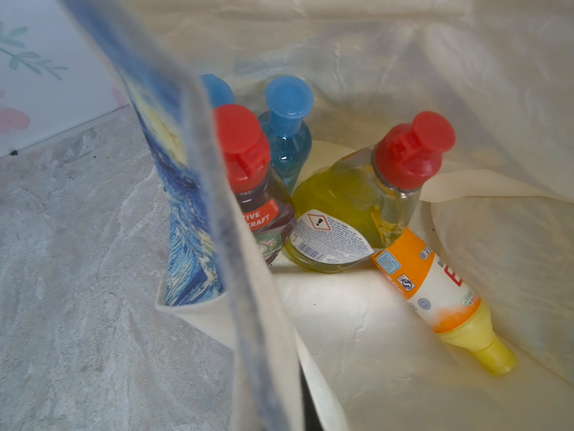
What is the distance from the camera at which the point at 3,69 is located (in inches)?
9.32

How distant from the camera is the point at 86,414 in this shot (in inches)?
8.40

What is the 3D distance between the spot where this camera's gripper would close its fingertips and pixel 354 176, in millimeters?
104

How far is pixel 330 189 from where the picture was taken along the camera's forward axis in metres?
0.169

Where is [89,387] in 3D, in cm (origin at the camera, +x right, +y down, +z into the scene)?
(-18.6, 15.1, 22.0)

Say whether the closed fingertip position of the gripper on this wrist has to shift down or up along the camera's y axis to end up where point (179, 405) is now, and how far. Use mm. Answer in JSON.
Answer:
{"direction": "down", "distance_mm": 119}

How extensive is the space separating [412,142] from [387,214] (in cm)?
5.2

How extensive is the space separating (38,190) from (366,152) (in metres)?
0.354

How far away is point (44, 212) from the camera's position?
0.861 feet

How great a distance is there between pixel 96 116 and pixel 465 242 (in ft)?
1.635

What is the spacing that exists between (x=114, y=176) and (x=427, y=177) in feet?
1.067

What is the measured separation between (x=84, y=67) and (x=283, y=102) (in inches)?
11.10

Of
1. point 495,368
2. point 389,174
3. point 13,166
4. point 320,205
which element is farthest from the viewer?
point 13,166

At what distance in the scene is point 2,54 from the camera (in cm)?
22.9

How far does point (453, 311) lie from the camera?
23.9 centimetres

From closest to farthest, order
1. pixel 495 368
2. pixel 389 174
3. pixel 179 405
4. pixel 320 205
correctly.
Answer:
pixel 389 174 → pixel 320 205 → pixel 179 405 → pixel 495 368

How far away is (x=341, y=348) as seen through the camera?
0.857 ft

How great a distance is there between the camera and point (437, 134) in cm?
11.5

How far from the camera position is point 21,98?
26.2cm

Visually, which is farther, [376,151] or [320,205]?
[320,205]

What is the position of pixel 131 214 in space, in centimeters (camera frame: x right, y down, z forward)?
(-18.1, -0.1, 27.6)

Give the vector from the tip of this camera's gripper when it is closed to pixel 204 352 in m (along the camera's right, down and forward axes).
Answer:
(-0.083, 0.079, 0.149)

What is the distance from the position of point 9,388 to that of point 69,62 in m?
0.311

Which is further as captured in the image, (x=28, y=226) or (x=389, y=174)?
(x=28, y=226)

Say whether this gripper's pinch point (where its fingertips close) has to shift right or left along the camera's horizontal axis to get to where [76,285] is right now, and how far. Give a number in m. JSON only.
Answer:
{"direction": "left", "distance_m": 0.217}

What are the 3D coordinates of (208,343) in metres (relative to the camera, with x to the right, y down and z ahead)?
(-0.082, 0.125, 0.246)

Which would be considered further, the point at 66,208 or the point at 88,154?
the point at 88,154
